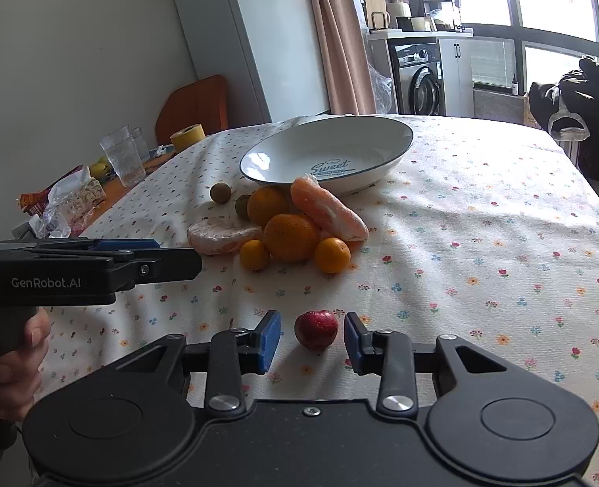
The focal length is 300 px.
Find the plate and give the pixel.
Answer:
(398, 143)

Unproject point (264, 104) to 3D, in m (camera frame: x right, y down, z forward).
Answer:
(-0.137, -0.531, 1.043)

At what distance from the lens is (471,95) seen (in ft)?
6.777

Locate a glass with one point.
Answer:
(124, 154)

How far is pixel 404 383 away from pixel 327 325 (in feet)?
0.320

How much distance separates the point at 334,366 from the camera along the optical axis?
0.156 metres

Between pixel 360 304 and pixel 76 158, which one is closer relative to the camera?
pixel 360 304

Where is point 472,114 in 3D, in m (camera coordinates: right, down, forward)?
(1.543, -1.173, 2.155)

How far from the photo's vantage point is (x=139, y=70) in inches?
42.93

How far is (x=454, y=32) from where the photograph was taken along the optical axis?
161.8 centimetres

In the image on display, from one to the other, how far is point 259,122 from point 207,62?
1.452 feet

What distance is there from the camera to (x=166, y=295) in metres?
0.240

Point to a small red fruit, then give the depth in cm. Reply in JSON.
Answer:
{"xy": [316, 329], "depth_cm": 15.8}

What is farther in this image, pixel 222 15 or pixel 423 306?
pixel 222 15

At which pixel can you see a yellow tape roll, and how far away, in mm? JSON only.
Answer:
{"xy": [187, 137], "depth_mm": 609}

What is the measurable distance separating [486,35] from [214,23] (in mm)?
2303

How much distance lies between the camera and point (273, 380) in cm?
15.6

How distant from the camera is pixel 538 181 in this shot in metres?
0.237

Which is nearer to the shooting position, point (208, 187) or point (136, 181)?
point (208, 187)

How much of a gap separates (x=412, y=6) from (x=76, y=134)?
2785 millimetres

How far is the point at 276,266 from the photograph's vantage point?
23.5 centimetres
